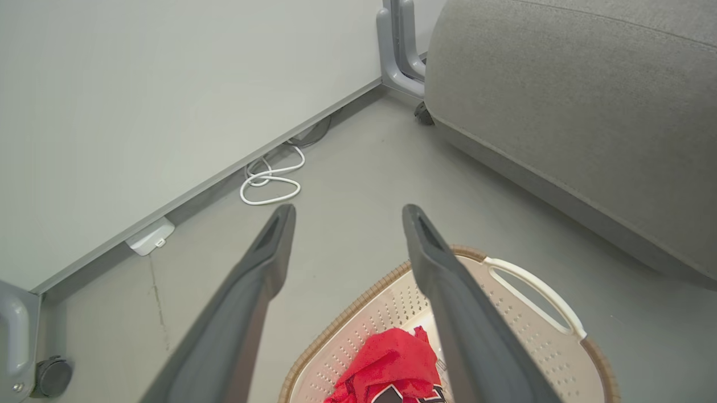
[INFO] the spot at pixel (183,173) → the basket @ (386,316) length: 49.7 cm
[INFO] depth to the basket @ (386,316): 37.1 cm
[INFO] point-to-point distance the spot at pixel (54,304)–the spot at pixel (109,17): 61.4 cm
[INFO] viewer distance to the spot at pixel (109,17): 37.0 cm
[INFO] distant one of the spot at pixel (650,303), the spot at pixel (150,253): the spot at pixel (150,253)
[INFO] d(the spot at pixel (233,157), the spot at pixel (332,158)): 23.4 cm
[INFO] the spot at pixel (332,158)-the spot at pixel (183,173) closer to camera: the spot at pixel (183,173)
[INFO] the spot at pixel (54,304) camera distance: 57.1 cm
